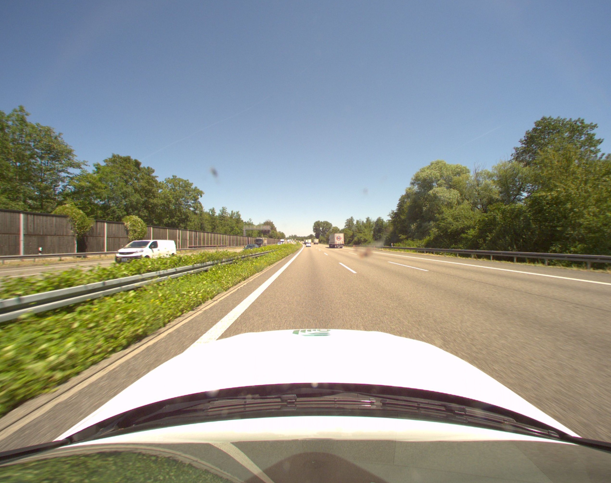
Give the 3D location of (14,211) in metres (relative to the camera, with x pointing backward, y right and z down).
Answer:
(-19.42, -23.78, -2.44)

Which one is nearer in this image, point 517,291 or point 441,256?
point 517,291

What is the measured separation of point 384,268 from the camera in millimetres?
13344

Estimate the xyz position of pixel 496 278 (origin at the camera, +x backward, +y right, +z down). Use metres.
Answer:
(-9.00, 7.43, 1.42)

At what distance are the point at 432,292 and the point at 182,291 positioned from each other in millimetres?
7015

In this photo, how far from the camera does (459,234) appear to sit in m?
26.6

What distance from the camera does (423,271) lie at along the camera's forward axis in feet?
38.3

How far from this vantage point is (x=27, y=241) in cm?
2032

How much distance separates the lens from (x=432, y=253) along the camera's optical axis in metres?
26.1

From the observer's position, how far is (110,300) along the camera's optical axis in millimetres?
4870

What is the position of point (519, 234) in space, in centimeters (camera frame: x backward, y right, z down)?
(-1787, 1656, -50)

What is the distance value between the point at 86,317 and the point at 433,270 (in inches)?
511

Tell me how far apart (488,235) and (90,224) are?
41.3 m

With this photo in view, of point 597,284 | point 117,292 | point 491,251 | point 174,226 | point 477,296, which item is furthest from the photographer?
point 174,226

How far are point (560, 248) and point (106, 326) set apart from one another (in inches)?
901

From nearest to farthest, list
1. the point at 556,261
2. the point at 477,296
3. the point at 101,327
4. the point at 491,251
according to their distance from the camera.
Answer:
the point at 101,327
the point at 477,296
the point at 556,261
the point at 491,251

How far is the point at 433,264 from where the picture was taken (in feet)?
48.1

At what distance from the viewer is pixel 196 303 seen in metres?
5.68

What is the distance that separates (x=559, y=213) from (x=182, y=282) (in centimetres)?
2433

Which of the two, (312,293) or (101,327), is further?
(312,293)

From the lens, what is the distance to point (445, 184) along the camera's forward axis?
49.2m

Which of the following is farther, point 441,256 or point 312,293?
point 441,256

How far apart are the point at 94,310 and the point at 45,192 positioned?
2875cm
